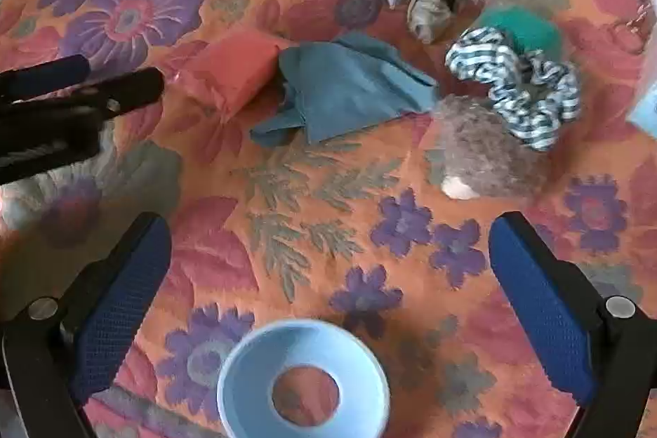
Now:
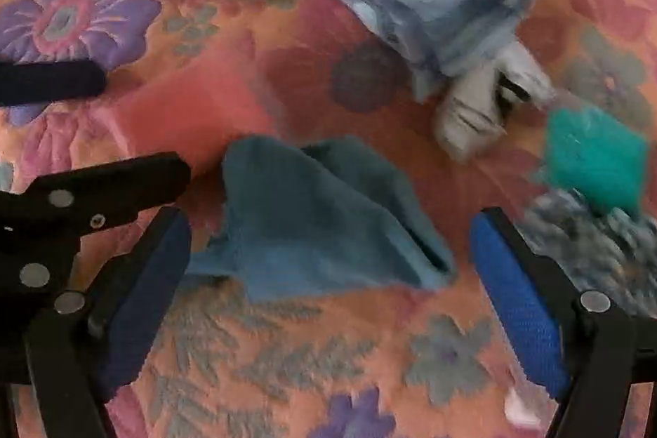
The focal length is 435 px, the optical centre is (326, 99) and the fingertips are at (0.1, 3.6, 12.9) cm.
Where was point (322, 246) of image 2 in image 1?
[352, 90]
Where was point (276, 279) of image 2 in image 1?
[327, 120]
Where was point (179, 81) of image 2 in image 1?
[233, 35]
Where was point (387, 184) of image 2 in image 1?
[387, 52]
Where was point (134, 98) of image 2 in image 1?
[202, 53]
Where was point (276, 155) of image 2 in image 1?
[312, 50]
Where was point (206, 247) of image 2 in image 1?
[276, 116]
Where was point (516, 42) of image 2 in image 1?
out of view
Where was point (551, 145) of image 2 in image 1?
[485, 20]
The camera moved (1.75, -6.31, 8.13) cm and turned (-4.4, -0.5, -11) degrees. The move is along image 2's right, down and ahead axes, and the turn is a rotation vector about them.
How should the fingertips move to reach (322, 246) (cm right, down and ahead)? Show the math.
In image 1: (352, 90)
Lens distortion: small
With the camera's turn undone = (352, 90) rotated by (4.4, 0.5, 11) degrees = (360, 62)
Shift in y = 62 - 246 = -184 px
Pixels from centre = 62 - 99 = -37 px
Depth = (focal length * move down - pixels from centre * move ahead) / shift = (435 * (-6.31) - (-37) * 8.13) / (-184) = (-2744.85 - (-300.81)) / (-184) = -2444.04 / (-184) = 13.3 cm
Right of the camera: about -0.1 cm
Down from the camera: about 4.7 cm
Offset = (right, down, depth) - fingertips = (-0.1, 4.7, 13.3) - (0.1, 3.6, 12.9) = (-0.2, 1.1, 0.4) cm
If I closed now, would that point be between the fingertips? maybe
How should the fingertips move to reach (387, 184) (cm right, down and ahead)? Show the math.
In image 1: (387, 52)
Lens distortion: small
With the camera's turn undone = (387, 52) rotated by (4.4, 0.5, 11) degrees = (403, 31)
Shift in y = 31 - 184 = -153 px
Pixels from centre = 31 - 99 = -68 px
Depth = (focal length * move down - pixels from centre * move ahead) / shift = (435 * (-6.31) - (-68) * 8.13) / (-153) = (-2744.85 - (-552.84)) / (-153) = -2192.01 / (-153) = 14.3 cm
Right of the camera = (x - centre x) * depth / focal length = (387 - 326) * 14.3 / 435 = 2.0 cm
Down from the camera = (y - centre y) * depth / focal length = (184 - 99) * 14.3 / 435 = 2.8 cm
Offset = (right, down, depth) - fingertips = (2.0, 2.8, 14.3) - (0.1, 3.6, 12.9) = (1.9, -0.8, 1.4) cm
If I closed now, would that point be between the fingertips? no
